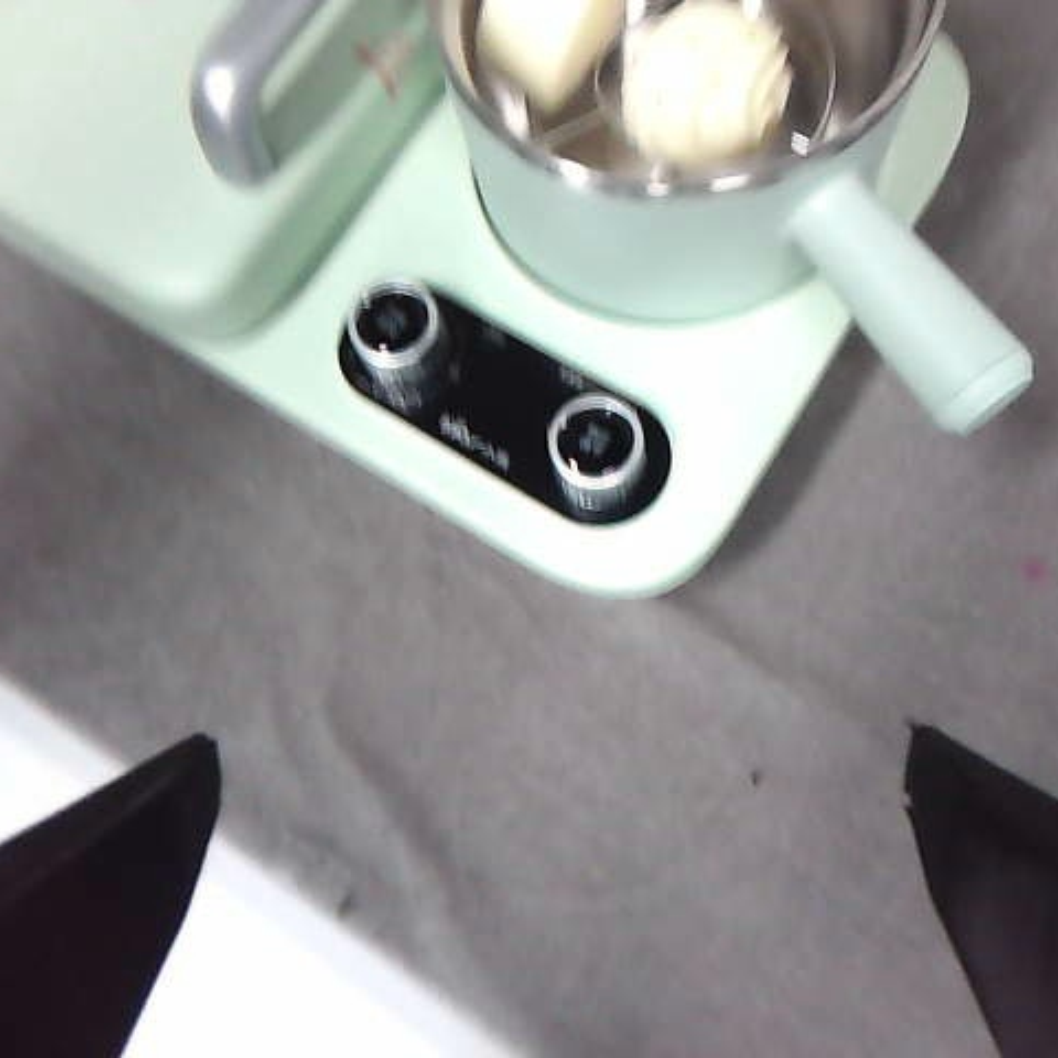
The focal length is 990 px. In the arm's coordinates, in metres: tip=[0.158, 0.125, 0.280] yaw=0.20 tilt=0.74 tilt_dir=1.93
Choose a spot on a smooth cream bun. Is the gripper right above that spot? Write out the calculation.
Smooth cream bun: pixel (545, 40)
Spot straight below the gripper: (660, 855)
Error right in the picture ~ -0.026 m
Error up in the picture ~ 0.249 m
Picture right, in the arm's axes = (cos(yaw), sin(yaw)) = (cos(0.20), sin(0.20)) = (0.980, 0.199)
Picture up, in the arm's axes = (-sin(yaw), cos(yaw)) = (-0.199, 0.980)
Move = error right * picture right + error up * picture up = -0.026 * (0.980, 0.199) + 0.249 * (-0.199, 0.980) = (-0.075, 0.239) m
Goal = tip + move = (0.158, 0.125) + (-0.075, 0.239) = (0.083, 0.364) m
Length of the move = sqrt((-0.075)**2 + 0.239**2) = 0.250 m
Lined up (within 0.02 m)? 0.250 >= 0.02, so no
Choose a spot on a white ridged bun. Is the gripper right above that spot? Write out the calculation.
White ridged bun: pixel (708, 76)
Spot straight below the gripper: (660, 855)
Error right in the picture ~ 0.027 m
Error up in the picture ~ 0.232 m
Picture right, in the arm's axes = (cos(yaw), sin(yaw)) = (cos(0.20), sin(0.20)) = (0.980, 0.199)
Picture up, in the arm's axes = (-sin(yaw), cos(yaw)) = (-0.199, 0.980)
Move = error right * picture right + error up * picture up = 0.027 * (0.980, 0.199) + 0.232 * (-0.199, 0.980) = (-0.020, 0.233) m
Goal = tip + move = (0.158, 0.125) + (-0.020, 0.233) = (0.138, 0.358) m
Length of the move = sqrt((-0.020)**2 + 0.233**2) = 0.234 m
Lined up (within 0.02 m)? 0.234 >= 0.02, so no
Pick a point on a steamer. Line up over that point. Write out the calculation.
Steamer: pixel (721, 232)
Spot straight below the gripper: (660, 855)
Error right in the picture ~ 0.029 m
Error up in the picture ~ 0.176 m
Picture right, in the arm's axes = (cos(yaw), sin(yaw)) = (cos(0.20), sin(0.20)) = (0.980, 0.199)
Picture up, in the arm's axes = (-sin(yaw), cos(yaw)) = (-0.199, 0.980)
Move = error right * picture right + error up * picture up = 0.029 * (0.980, 0.199) + 0.176 * (-0.199, 0.980) = (-0.007, 0.178) m
Goal = tip + move = (0.158, 0.125) + (-0.007, 0.178) = (0.151, 0.303) m
Length of the move = sqrt((-0.007)**2 + 0.178**2) = 0.178 m
Lined up to begin with (within 0.02 m)? 0.178 >= 0.02, so no
